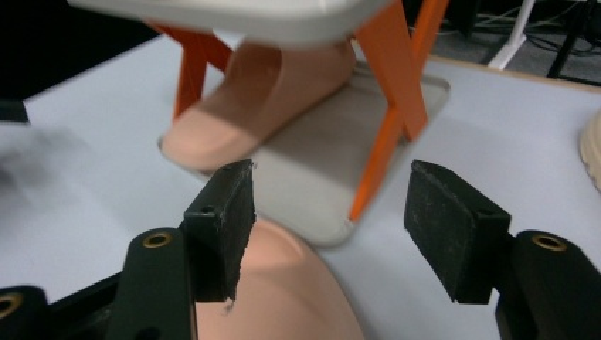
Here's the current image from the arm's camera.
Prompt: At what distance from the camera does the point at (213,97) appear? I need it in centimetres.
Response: 34 centimetres

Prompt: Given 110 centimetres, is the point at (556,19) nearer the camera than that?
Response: no

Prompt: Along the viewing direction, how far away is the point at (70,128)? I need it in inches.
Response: 16 inches

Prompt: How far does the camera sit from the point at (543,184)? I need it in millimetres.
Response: 252 millimetres

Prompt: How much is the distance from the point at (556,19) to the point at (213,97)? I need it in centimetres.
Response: 202 centimetres

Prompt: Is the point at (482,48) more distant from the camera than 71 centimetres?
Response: yes

